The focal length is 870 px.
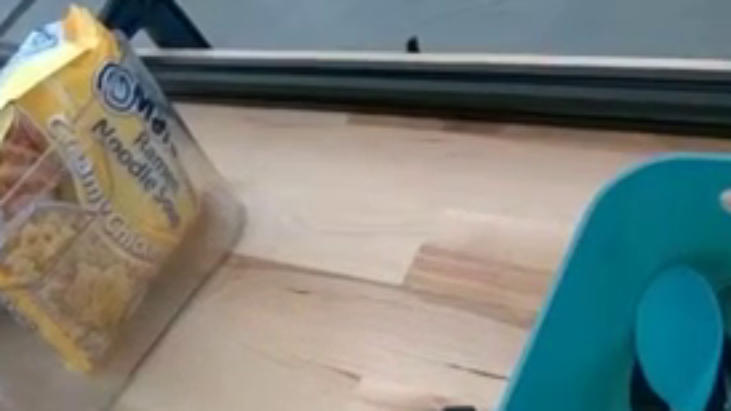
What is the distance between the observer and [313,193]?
0.447 metres

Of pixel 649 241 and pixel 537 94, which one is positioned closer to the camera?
pixel 649 241

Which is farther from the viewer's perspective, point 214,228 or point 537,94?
point 214,228

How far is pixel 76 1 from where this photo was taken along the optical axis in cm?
300.8

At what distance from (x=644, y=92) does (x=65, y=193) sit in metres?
0.241

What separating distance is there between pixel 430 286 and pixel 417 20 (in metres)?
1.755

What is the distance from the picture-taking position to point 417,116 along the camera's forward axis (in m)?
0.446

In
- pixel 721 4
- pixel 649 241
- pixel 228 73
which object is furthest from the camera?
pixel 721 4

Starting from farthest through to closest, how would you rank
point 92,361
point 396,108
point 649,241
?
1. point 396,108
2. point 92,361
3. point 649,241

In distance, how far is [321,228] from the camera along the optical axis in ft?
1.397

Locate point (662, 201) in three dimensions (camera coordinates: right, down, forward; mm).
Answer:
(99, -2, 281)

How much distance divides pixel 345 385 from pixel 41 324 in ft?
0.432

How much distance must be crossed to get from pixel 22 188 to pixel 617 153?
9.39 inches

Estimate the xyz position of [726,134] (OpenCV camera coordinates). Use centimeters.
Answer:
(14.9, -3.0, 34.6)

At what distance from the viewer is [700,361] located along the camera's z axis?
0.258 m

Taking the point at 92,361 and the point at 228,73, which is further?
the point at 228,73

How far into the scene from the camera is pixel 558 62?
0.402m

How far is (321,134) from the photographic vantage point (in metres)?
0.474

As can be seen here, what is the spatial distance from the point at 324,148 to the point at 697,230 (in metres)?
0.228

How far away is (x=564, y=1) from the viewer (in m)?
1.859

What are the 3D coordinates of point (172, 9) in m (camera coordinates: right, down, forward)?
(-0.126, -0.129, 0.621)

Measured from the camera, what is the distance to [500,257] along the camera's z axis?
1.187 ft

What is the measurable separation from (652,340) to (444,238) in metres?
0.122
